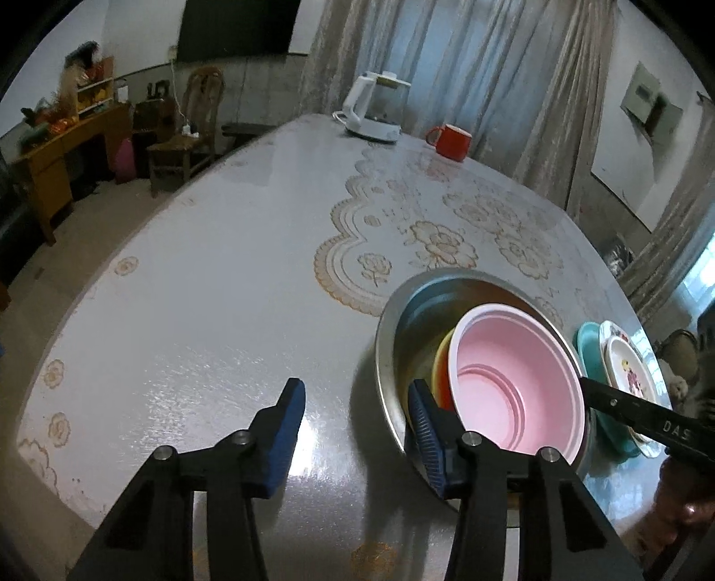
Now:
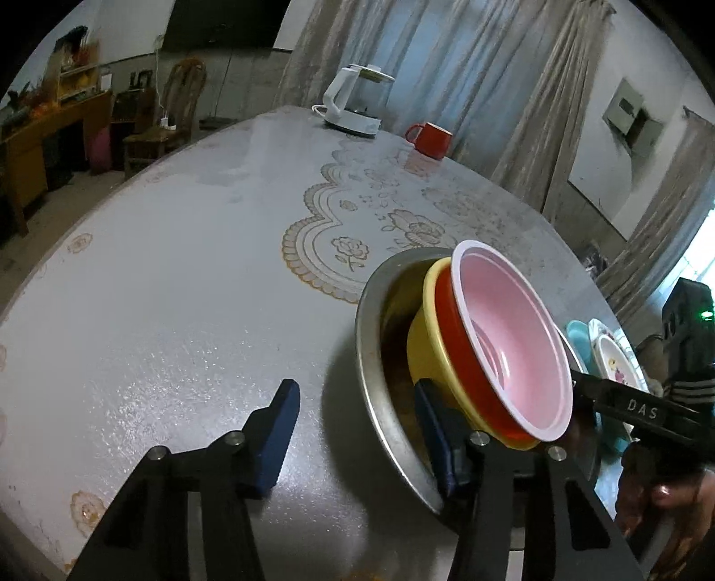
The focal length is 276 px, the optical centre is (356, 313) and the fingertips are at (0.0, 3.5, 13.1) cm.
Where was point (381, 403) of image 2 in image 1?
[394, 408]
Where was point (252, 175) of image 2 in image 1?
[279, 192]
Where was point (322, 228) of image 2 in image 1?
[349, 246]
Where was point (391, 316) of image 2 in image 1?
[407, 331]
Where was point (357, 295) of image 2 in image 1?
[380, 309]
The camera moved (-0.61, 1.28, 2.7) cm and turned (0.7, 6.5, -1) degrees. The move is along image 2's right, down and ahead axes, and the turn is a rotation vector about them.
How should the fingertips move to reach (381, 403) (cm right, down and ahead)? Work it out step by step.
Same point in image 1: (394, 408)
Lens distortion: small
Corrected for the turn = (394, 408) rotated by (-0.7, -6.5, 1) degrees = (361, 411)
Disparity in x = 361 - 381 = -20 px
Pixels from centre = 361 - 356 = 5 px
Depth = (focal length * move right - pixels from centre * move ahead) / disparity = (276 * (-0.61) - 5 * 2.7) / (-20) = (-168.36 - 13.5) / (-20) = -181.86 / (-20) = 9.1 cm
Right of the camera ~ 0.9 cm
Down from the camera ~ 3.1 cm
Offset = (right, down, depth) - fingertips = (0.9, 3.1, 9.1) - (0.0, 3.5, 13.1) = (0.9, -0.4, -4.0) cm
Would the fingertips close on that exact spot? maybe
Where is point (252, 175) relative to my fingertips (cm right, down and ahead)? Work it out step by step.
Same point in image 1: (279, 192)
Lens distortion: too large to triangulate
Depth by eye ~ 26.5 cm
Right of the camera ~ -11.7 cm
Down from the camera ~ -15.5 cm
Offset = (right, down, depth) - fingertips = (-11.7, -15.5, 26.5) - (0.0, 3.5, 13.1) = (-11.7, -19.0, 13.4) cm
Would the fingertips close on that exact spot? no
